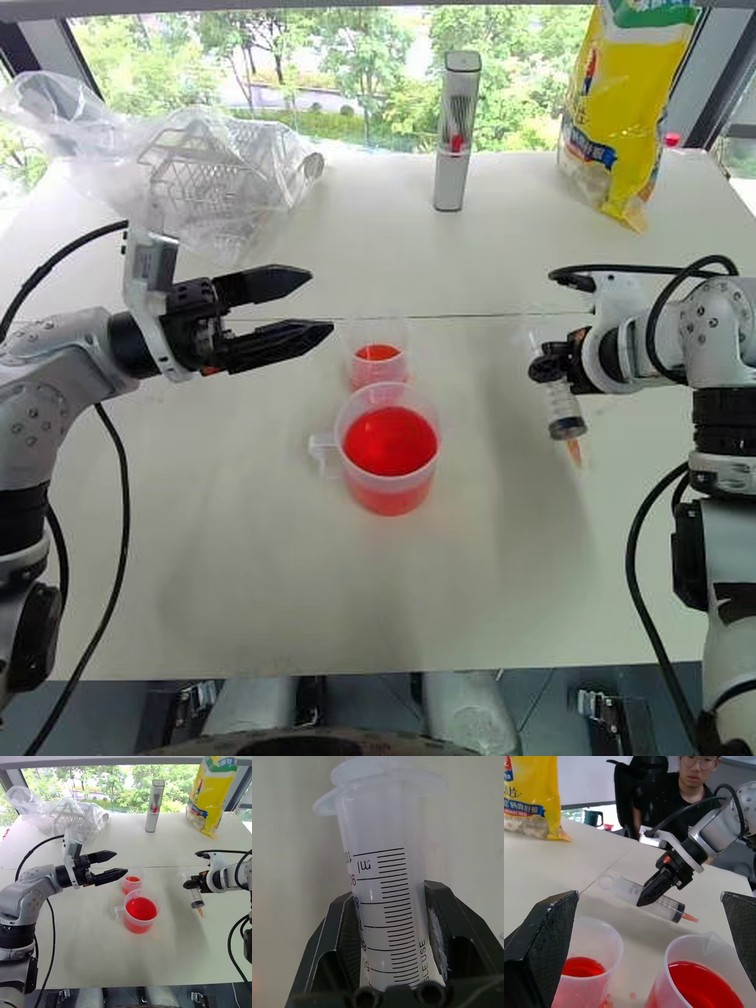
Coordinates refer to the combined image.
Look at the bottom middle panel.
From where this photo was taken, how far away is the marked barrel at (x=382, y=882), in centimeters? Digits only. 8.3
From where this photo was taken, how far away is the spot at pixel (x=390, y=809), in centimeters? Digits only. 8.3
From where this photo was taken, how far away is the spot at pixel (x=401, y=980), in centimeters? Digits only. 8.7
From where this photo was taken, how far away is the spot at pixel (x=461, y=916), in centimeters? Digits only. 6.8
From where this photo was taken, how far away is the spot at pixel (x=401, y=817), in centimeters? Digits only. 8.4
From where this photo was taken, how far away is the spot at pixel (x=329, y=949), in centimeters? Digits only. 6.3
